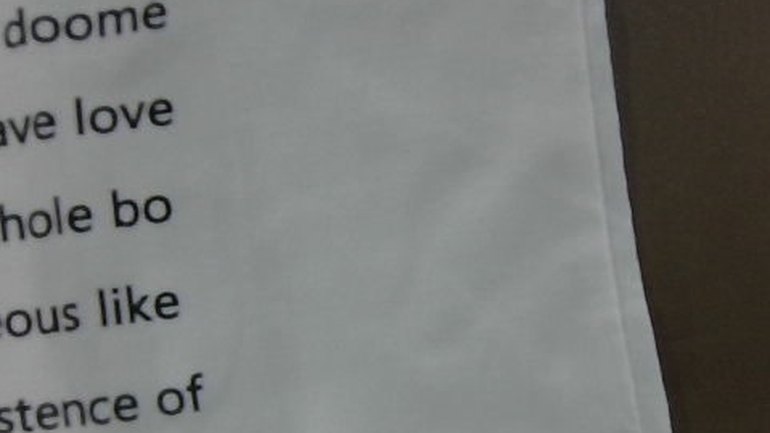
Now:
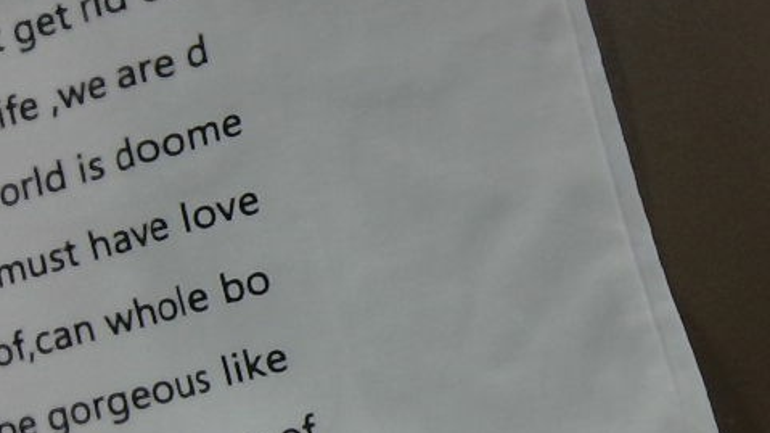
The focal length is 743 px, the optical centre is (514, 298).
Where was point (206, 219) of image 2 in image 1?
[105, 123]
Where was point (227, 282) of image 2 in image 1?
[119, 202]
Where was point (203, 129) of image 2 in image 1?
[118, 14]
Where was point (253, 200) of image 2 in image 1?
[167, 109]
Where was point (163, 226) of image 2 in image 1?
[49, 122]
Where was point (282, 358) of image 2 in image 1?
[173, 302]
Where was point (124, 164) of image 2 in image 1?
[13, 41]
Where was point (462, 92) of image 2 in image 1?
[437, 21]
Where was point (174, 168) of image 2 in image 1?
[75, 55]
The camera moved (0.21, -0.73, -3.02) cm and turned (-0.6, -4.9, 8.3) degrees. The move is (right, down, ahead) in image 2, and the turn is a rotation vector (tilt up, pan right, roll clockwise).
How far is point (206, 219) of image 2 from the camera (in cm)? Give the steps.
Same point in image 1: (105, 123)
Lens distortion: small
Corrected for the turn = (105, 123) rotated by (0.6, 4.9, -8.3) degrees = (163, 176)
Shift in x = 163 - 206 = -43 px
Pixels from centre = 163 - 514 = -351 px
Depth = (focal length · move right - pixels from centre · move ahead) / shift = (743 · 0.21 - (-351) · (-3.02)) / (-43) = (156.03 - 1060.02) / (-43) = -903.99 / (-43) = 21.0 cm
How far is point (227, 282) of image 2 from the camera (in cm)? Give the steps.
Same point in image 1: (119, 202)
Lens distortion: small
Corrected for the turn = (119, 202) rotated by (0.6, 4.9, -8.3) degrees = (187, 249)
Shift in x = 187 - 227 = -40 px
Pixels from centre = 187 - 514 = -327 px
Depth = (focal length · move right - pixels from centre · move ahead) / shift = (743 · 0.21 - (-327) · (-3.02)) / (-40) = (156.03 - 987.54) / (-40) = -831.51 / (-40) = 20.8 cm
